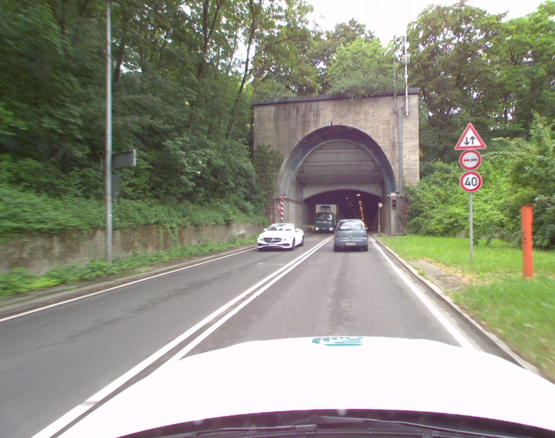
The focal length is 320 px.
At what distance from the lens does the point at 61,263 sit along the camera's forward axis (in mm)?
9689

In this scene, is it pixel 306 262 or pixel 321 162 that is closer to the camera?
pixel 306 262

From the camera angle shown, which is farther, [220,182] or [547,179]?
[220,182]

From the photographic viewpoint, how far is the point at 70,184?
11.9 meters

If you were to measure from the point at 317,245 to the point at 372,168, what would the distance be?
1762cm

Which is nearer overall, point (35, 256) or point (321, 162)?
point (35, 256)

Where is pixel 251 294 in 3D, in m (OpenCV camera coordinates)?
(-0.48, 1.57, 6.93)

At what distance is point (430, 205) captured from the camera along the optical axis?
24.1 metres

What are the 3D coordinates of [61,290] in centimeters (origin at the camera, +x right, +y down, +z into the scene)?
(-445, 150, 767)

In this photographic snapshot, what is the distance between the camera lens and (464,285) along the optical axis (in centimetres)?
554

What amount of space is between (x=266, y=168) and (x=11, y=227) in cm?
2379

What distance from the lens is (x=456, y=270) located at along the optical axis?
26.1ft

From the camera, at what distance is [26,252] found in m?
8.86

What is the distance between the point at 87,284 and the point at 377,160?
26.9 meters

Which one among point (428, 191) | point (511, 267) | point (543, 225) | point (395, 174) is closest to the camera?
point (511, 267)

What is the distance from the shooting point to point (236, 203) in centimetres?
2760

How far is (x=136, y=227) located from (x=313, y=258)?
663cm

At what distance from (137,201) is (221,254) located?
392 cm

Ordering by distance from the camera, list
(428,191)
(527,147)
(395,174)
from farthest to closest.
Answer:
(395,174) > (428,191) > (527,147)

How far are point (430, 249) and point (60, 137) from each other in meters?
14.7

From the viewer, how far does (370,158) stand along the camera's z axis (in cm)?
3242

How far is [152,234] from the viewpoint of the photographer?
44.3ft

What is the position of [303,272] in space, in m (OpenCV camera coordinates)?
(0.83, 1.55, 9.29)
